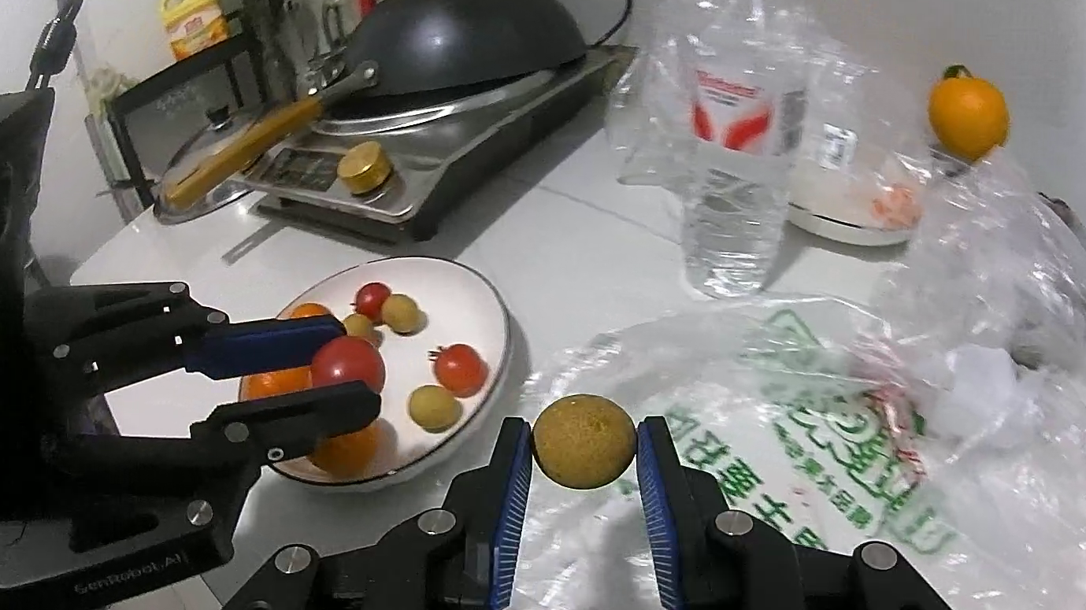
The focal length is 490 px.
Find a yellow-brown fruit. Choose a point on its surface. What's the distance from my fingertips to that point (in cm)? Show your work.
Where the fingertips would meet: at (585, 435), depth ≈ 12.9 cm
Yellow-brown fruit: at (585, 440), depth ≈ 11.3 cm
Forward = object depth − fingertip depth = 11.3 − 12.9 = -1.6 cm
Right of the fingertips ≈ 0.0 cm
Down from the fingertips ≈ -0.4 cm
Total distance = √(forward² + right² + down²) = √((-1.6)² + 0.0² + (-0.4)²) = 1.6 cm
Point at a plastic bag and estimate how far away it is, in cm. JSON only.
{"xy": [746, 497], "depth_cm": 21.6}
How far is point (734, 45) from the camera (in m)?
0.22
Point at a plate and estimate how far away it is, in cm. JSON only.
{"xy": [494, 331], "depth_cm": 27.5}
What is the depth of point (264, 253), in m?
0.41
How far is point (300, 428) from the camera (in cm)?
11.7
